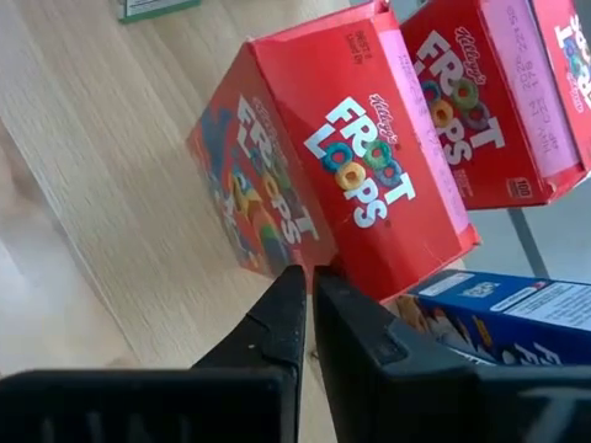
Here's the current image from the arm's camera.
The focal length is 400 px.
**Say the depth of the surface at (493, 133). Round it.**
around 5 inches

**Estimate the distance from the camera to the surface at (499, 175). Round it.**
around 5 inches

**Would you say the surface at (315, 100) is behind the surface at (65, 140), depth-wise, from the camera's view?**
nope

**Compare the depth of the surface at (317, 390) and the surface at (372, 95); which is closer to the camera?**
the surface at (372, 95)

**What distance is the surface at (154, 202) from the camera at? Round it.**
around 8 inches

